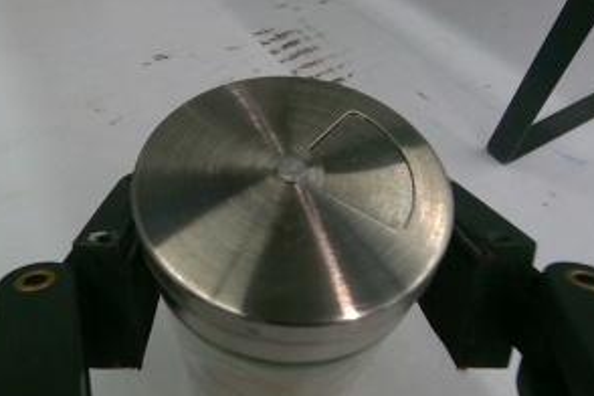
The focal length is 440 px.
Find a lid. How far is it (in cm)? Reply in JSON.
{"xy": [291, 190], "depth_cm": 6.2}
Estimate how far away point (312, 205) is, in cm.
6.1
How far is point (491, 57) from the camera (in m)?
0.258
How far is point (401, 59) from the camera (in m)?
0.258
